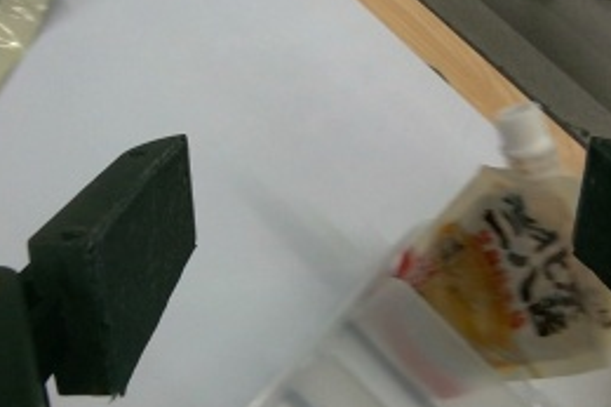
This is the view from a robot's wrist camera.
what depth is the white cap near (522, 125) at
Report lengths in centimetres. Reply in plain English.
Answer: The range from the camera to the white cap near (522, 125) is 19.2 cm.
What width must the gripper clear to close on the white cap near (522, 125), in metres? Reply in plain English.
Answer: A gripper closing on the white cap near (522, 125) needs an opening of about 0.018 m.
